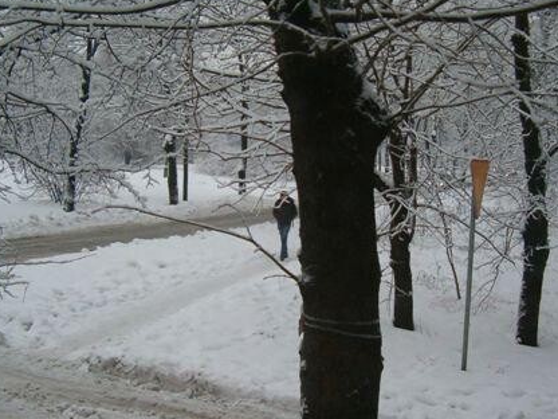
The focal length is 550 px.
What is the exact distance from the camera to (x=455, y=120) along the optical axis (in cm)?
1183

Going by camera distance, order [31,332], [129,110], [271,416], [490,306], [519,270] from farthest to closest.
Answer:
[519,270], [490,306], [31,332], [271,416], [129,110]

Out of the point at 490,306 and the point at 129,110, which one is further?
the point at 490,306

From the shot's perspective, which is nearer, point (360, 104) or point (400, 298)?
point (360, 104)

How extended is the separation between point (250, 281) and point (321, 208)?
986 cm

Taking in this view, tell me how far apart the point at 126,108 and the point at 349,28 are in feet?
6.89

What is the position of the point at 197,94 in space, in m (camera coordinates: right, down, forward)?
(-0.41, -0.58, 2.74)

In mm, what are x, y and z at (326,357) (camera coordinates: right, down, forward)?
(256, 799, 2960)

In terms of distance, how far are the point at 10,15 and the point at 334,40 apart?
2104 millimetres

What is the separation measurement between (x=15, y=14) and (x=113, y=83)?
0.99 metres

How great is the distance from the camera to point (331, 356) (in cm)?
295

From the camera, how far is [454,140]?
474 inches

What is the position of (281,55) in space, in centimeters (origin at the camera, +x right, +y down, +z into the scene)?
(1, -73, 258)

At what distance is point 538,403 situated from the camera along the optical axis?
753cm

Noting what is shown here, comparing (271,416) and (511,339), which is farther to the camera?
(511,339)

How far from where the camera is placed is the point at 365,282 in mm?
2991

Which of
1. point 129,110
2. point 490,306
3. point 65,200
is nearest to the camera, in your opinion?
point 129,110

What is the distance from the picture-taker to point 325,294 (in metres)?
2.97

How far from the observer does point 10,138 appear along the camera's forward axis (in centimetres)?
521

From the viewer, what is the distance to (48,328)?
9679mm

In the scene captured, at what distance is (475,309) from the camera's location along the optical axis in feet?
36.8

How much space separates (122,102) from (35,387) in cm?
484

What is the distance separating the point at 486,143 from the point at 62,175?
8.03 metres
